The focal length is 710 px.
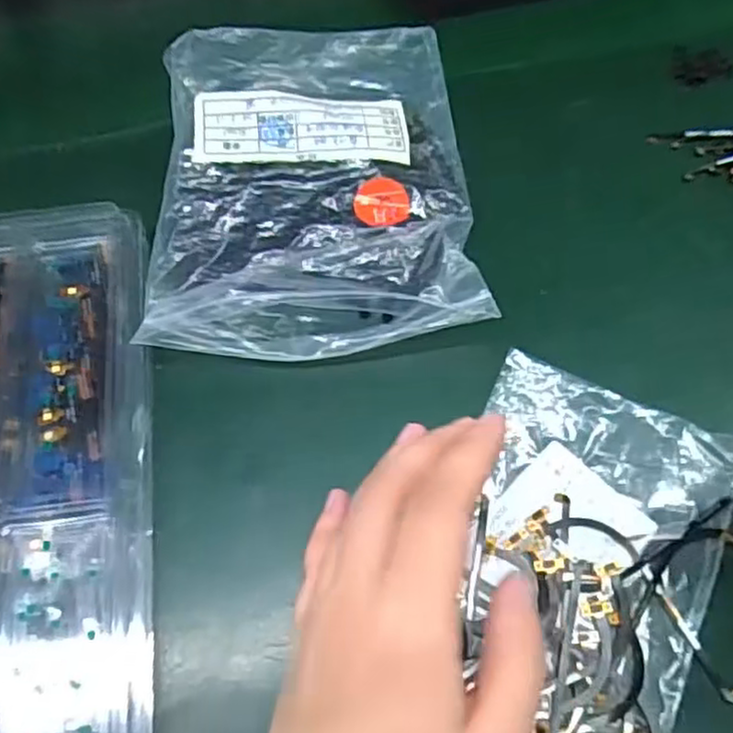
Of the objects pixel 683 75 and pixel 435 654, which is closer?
pixel 435 654

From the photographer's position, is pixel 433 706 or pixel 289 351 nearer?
pixel 433 706

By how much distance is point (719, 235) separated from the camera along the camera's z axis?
32.4 centimetres

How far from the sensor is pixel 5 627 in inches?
9.45

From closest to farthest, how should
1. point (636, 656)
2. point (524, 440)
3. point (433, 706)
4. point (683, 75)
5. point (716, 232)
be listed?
1. point (433, 706)
2. point (636, 656)
3. point (524, 440)
4. point (716, 232)
5. point (683, 75)

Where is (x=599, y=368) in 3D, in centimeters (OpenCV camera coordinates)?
(10.0, 0.1, 30.4)

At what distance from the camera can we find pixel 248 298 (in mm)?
275

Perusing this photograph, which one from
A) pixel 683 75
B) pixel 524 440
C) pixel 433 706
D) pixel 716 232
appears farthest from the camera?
pixel 683 75

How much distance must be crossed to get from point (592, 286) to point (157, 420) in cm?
19.9

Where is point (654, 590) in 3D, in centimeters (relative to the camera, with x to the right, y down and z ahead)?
(10.4, 8.1, 25.6)

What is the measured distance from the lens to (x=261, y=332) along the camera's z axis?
12.00 inches

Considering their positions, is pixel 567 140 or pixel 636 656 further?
pixel 567 140

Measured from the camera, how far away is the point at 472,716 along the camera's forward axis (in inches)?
7.09

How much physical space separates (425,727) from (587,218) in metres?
0.245

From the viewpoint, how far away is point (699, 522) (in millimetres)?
265

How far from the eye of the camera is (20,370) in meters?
0.290

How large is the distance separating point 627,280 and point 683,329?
0.033 meters

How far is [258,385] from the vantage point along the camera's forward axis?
1.009ft

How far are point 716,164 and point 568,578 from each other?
0.702 ft

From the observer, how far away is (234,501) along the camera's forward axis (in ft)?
0.924

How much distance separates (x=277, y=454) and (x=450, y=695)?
14.1 cm

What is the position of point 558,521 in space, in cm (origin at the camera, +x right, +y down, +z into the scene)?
(7.2, 5.8, 26.7)

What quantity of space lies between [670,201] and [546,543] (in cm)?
17.7
